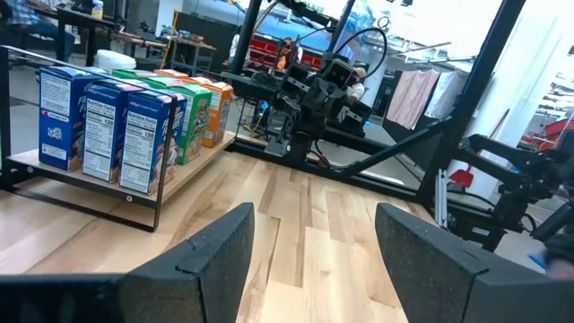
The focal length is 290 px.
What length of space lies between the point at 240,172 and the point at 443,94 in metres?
4.420

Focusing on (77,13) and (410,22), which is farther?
(410,22)

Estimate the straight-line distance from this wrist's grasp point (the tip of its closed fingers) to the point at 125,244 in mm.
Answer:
323

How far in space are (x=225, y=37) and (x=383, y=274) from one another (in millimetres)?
4536

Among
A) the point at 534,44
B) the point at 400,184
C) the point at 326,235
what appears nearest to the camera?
the point at 326,235

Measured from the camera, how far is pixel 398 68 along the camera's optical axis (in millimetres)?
4853

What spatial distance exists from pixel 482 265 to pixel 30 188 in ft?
1.677

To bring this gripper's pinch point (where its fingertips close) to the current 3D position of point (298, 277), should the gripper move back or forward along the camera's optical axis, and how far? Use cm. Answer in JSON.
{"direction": "forward", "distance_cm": 26.3}

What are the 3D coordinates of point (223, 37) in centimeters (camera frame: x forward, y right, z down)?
(432.1, -98.3, -189.5)

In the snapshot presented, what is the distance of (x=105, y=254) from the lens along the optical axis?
32.2 centimetres

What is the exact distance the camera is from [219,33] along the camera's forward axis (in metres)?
4.312

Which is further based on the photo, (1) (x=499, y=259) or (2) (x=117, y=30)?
(2) (x=117, y=30)

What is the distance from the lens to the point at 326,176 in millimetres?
770

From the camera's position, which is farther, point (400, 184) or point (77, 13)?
point (77, 13)

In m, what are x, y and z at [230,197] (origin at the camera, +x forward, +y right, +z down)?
(0.521, -0.105, 0.060)

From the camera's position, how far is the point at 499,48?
2.154ft

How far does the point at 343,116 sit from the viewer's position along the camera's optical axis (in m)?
0.611

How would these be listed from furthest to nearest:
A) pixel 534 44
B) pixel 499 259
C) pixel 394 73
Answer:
pixel 394 73, pixel 534 44, pixel 499 259

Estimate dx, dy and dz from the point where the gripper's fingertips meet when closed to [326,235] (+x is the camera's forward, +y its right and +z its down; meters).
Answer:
(0.381, 0.053, 0.101)

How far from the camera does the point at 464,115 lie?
2.294 ft

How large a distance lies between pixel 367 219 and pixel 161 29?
15.726 ft

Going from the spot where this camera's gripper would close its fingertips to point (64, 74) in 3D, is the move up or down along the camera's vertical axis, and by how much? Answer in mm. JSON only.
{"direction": "up", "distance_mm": 121}

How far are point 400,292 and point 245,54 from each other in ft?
4.171

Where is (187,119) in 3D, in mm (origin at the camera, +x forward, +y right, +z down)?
(455, -160, -70)

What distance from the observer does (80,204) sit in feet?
1.274

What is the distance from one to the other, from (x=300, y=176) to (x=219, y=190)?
0.243 m

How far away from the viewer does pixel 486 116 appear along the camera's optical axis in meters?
3.638
